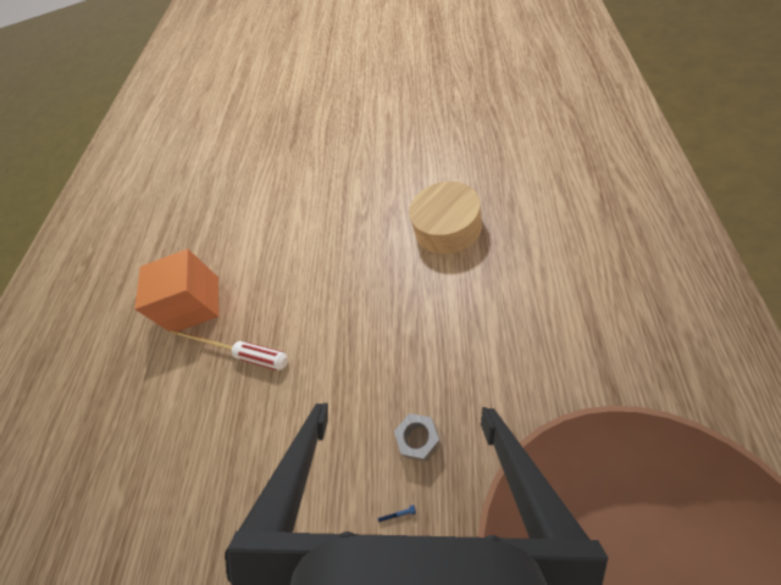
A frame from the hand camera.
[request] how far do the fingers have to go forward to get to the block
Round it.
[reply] roughly 7 inches
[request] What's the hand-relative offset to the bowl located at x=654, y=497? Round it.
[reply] right: 5 inches, down: 3 inches, forward: 1 inch
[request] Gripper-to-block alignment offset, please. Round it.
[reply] left: 7 inches, up: 0 inches
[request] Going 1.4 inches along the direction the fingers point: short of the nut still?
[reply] yes
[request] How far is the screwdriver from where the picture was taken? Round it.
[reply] roughly 13 inches
